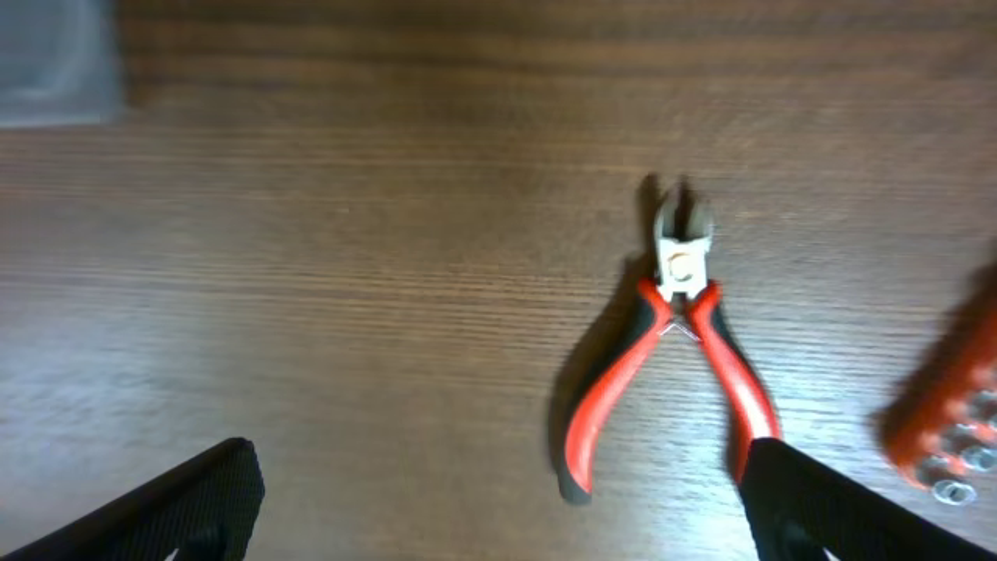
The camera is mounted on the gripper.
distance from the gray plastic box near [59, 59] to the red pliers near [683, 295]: 0.217 m
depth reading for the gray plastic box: 0.165 m
